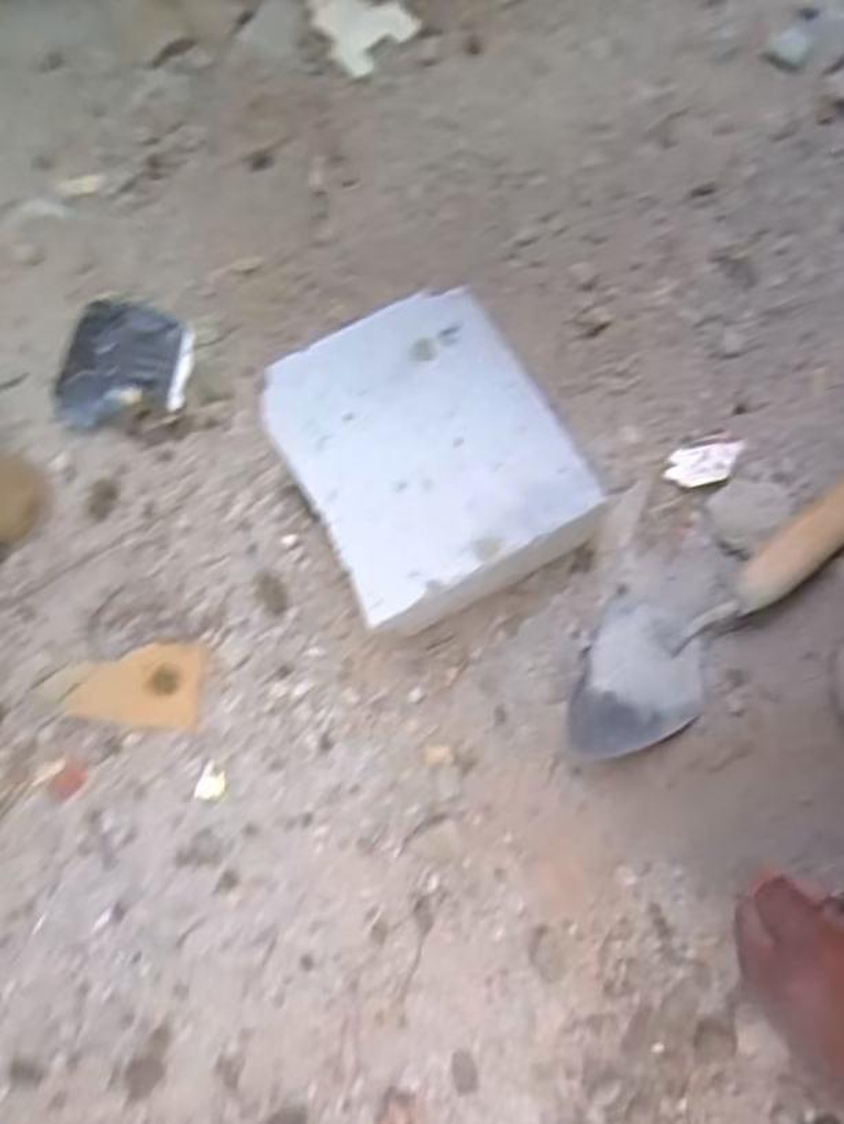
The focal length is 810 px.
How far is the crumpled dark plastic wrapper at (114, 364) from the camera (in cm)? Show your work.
Opposite edges: (60, 366), (194, 366)
True size ≈ 10.4 cm
Size in pixels = 194 - 60 = 134 px
Depth = focal length × true size / size in pixels = 810 × 10.4 / 134 = 62.9 cm
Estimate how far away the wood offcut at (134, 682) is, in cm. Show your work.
Opposite edges: (65, 696), (199, 698)
True size ≈ 9.1 cm
Size in pixels = √((199 - 65)² + (698 - 696)²) = 134 px
Depth = focal length × true size / size in pixels = 810 × 9.1 / 134 = 55.0 cm
